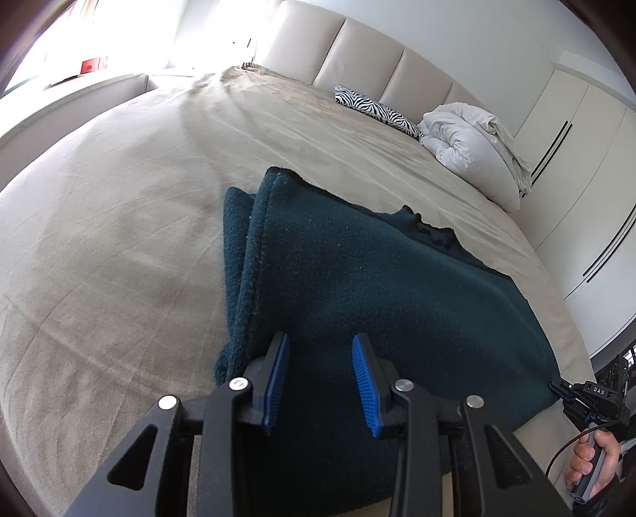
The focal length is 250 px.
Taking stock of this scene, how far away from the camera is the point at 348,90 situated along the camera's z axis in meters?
1.18

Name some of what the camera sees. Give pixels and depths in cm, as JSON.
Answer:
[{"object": "zebra pillow", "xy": [373, 107], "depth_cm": 117.8}, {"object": "bed", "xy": [119, 223], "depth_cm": 13.0}, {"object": "white duvet", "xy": [468, 139], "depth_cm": 87.3}]

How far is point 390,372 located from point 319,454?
0.182 ft

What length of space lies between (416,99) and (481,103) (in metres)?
0.72

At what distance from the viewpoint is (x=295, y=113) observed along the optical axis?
1.664ft

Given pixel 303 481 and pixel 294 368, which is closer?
pixel 303 481

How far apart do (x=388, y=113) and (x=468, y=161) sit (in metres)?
0.61

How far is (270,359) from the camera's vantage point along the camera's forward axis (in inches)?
3.61

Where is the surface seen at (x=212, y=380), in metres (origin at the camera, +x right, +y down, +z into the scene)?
(-0.051, 0.052, 0.103)

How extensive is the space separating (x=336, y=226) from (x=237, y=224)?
79 mm

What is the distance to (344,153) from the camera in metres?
0.41

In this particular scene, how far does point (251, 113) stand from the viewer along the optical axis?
0.39 meters

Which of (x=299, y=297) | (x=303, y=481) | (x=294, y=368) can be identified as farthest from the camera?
(x=299, y=297)

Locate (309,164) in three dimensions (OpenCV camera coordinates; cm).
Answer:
(-1.2, -15.0, 31.4)

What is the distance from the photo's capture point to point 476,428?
5.1cm

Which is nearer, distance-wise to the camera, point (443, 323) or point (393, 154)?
point (443, 323)

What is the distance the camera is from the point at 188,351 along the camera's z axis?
106mm

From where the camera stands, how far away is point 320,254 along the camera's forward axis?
0.547 ft
